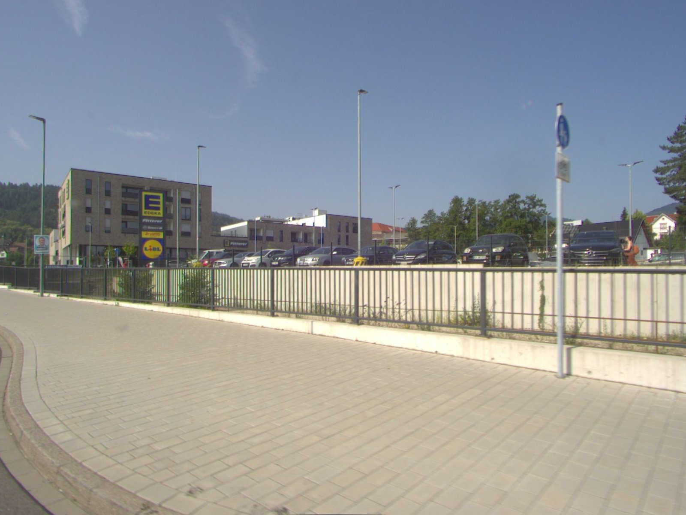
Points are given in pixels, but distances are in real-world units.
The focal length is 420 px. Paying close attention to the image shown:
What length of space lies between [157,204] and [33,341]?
37317mm

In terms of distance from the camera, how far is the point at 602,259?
13771 mm

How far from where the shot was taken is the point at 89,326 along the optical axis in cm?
937

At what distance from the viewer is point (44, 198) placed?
19379 mm

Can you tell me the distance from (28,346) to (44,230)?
1512 centimetres

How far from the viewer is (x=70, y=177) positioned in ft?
239

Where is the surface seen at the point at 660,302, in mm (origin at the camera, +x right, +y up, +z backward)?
(8969, -1223, -12079)

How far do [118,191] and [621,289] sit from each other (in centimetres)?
7864

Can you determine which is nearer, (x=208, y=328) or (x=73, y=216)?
(x=208, y=328)

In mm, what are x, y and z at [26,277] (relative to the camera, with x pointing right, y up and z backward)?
(-17247, -1023, -22511)

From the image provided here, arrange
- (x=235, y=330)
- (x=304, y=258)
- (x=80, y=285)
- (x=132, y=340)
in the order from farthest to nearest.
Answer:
1. (x=304, y=258)
2. (x=80, y=285)
3. (x=235, y=330)
4. (x=132, y=340)

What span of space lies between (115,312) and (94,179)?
70910 millimetres

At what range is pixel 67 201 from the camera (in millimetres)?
77068

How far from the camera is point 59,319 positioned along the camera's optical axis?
10.6 metres

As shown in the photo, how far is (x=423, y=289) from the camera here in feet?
55.2

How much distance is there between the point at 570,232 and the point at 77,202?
252 feet

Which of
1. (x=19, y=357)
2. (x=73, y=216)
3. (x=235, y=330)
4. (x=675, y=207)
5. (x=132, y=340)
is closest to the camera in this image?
(x=19, y=357)

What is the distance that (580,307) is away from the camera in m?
13.3

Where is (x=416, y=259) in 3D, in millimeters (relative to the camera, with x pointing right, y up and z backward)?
(3067, -66, -17769)

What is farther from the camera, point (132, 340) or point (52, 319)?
point (52, 319)

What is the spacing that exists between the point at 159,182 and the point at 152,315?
74.2 m

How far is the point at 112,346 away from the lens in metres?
7.08

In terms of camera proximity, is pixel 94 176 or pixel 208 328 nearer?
pixel 208 328
